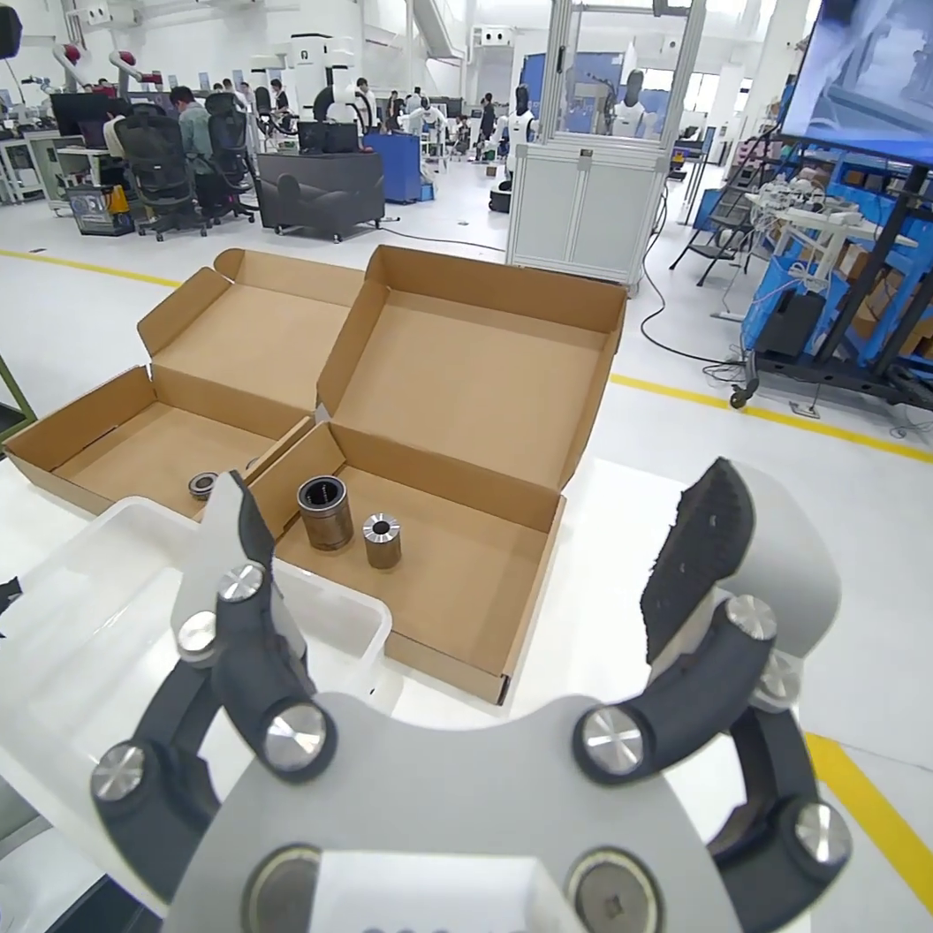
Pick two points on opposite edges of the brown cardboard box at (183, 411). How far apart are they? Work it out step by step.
Real span ~ 46.8 cm
Edges: (79, 506), (343, 268)
Span in the image = sqrt((343 - 79)**2 + (506 - 268)**2) = 355 px
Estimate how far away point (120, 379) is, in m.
0.587
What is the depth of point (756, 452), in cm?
137.0
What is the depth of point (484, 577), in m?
0.455
